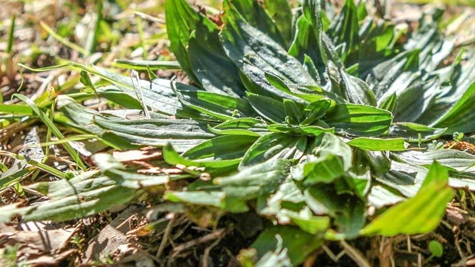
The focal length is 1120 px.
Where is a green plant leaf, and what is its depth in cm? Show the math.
Location: (416, 208)
Endpoints: (362, 234), (448, 184)
Size in pixels = √((448 - 362)² + (234 - 184)²) = 99 px
Physical size ≈ 2.9 cm
Depth = focal length · physical size / size in pixels = 1120 · 2.9 / 99 = 32.8 cm
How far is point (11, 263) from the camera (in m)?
0.350
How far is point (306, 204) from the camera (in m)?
0.347
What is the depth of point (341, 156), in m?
0.351
